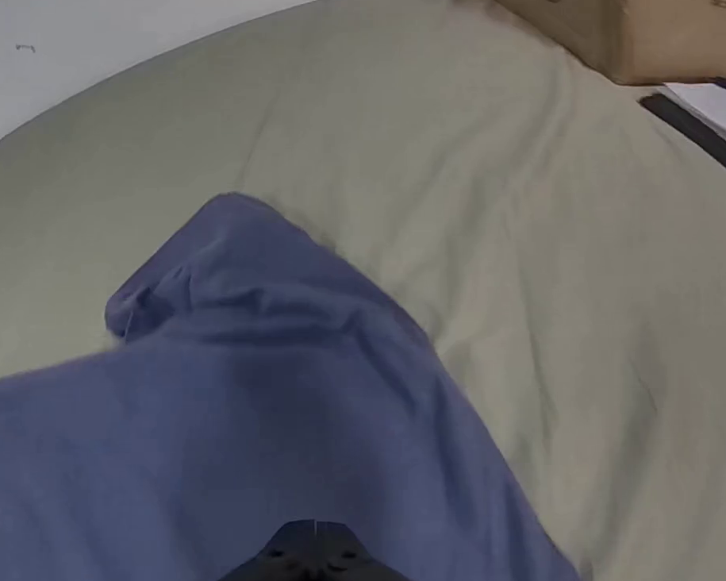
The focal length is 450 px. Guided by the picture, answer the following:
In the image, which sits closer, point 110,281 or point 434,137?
point 110,281

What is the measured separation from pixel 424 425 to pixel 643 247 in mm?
191

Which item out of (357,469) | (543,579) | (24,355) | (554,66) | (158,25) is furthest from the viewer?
(158,25)

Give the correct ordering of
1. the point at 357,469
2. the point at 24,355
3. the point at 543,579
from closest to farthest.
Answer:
the point at 543,579
the point at 357,469
the point at 24,355

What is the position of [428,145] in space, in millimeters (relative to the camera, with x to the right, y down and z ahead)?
(56, -122, 369)

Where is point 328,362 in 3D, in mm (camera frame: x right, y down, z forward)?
(-18, 38, 236)

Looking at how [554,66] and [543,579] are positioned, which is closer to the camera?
[543,579]

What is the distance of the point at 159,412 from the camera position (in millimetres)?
241

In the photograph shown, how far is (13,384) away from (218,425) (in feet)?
0.676

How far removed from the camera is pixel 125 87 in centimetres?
71.3

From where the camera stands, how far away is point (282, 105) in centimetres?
47.6

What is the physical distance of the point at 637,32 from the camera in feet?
1.214

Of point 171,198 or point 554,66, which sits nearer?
point 171,198

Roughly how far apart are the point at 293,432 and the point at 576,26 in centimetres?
53.9

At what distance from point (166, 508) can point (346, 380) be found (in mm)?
119

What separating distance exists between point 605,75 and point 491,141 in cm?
21.1

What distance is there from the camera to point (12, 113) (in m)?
0.818

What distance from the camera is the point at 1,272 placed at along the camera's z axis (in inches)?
15.79

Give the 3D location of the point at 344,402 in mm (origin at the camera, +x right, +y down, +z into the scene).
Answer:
(-9, 56, 222)

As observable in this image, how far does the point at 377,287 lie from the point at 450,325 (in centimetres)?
4.8

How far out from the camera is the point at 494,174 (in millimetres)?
331

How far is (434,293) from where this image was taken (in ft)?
0.881

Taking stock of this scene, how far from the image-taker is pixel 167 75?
2.236ft
